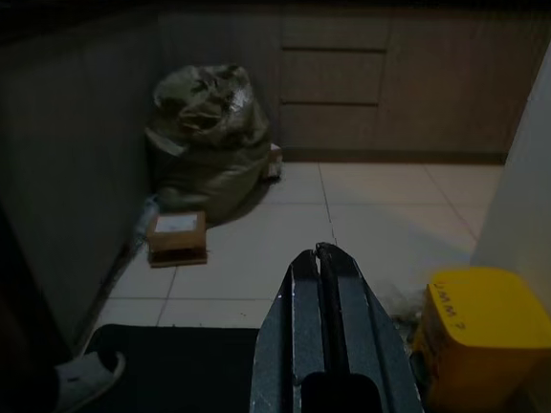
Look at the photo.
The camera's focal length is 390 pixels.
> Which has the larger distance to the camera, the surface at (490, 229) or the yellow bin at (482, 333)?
the surface at (490, 229)
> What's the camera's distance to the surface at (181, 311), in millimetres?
approximately 1188 mm
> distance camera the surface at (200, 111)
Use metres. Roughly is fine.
approximately 1.34 m
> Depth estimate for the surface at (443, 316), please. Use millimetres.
approximately 828 mm
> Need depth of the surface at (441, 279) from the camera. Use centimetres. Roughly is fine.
approximately 91 cm
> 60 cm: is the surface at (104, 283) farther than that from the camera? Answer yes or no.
yes
